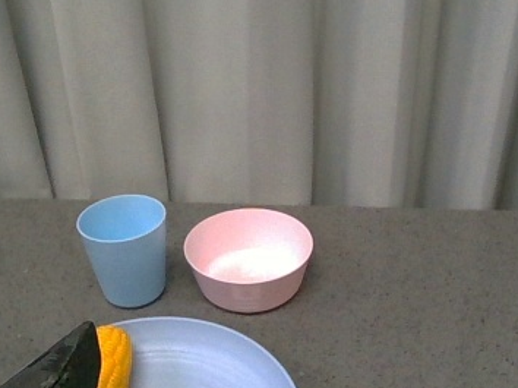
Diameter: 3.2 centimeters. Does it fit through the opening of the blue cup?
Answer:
Yep.
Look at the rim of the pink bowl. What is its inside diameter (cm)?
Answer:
About 11.1 centimeters.
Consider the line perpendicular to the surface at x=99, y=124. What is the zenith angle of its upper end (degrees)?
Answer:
About 83°.
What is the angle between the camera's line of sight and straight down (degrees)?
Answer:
About 61°.
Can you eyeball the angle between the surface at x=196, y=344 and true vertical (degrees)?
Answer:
About 47°.
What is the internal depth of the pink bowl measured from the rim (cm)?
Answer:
About 4.2 centimeters.
